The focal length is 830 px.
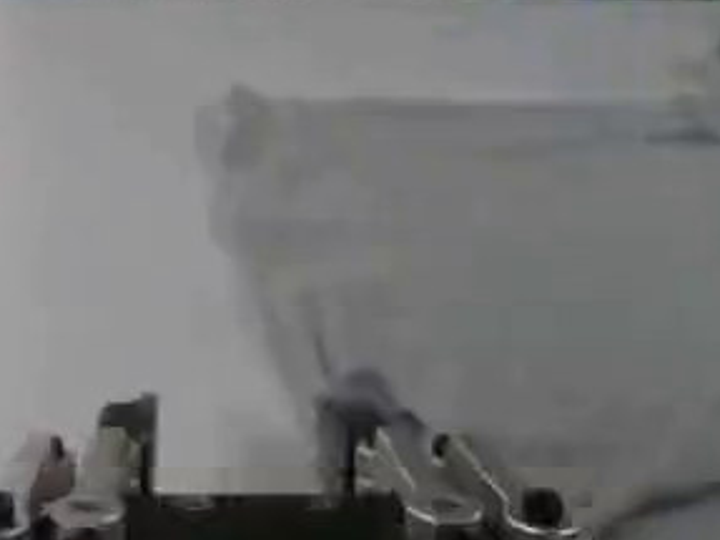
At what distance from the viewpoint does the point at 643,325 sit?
1.224 feet

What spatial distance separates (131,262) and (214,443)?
0.346 feet

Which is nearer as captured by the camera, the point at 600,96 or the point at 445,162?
the point at 445,162

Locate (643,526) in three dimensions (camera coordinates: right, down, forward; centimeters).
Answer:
(8.6, 8.0, 28.7)

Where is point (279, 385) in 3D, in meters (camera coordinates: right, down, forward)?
(-0.031, 0.043, 0.311)

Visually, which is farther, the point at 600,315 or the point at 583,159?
the point at 583,159

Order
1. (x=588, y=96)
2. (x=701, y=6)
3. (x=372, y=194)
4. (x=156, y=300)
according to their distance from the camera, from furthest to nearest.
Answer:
(x=701, y=6)
(x=588, y=96)
(x=372, y=194)
(x=156, y=300)

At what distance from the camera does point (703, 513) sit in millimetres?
296

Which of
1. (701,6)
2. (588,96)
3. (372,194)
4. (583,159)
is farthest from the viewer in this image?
(701,6)

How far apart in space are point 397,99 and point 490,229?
5.34 inches

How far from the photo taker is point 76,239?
0.360 meters

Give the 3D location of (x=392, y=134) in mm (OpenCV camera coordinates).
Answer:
(17, -77, 479)

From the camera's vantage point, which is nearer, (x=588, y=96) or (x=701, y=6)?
(x=588, y=96)

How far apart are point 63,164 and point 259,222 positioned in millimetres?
110

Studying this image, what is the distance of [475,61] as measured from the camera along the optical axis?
577 mm

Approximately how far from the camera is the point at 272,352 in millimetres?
325

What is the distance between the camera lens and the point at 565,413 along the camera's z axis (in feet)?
1.057

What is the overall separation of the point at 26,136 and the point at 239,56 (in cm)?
16.8

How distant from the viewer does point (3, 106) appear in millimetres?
446

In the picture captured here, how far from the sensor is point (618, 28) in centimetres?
65.5

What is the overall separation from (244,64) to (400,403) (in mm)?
298

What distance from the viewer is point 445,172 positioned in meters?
0.454

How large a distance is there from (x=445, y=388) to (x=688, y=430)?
0.085 m
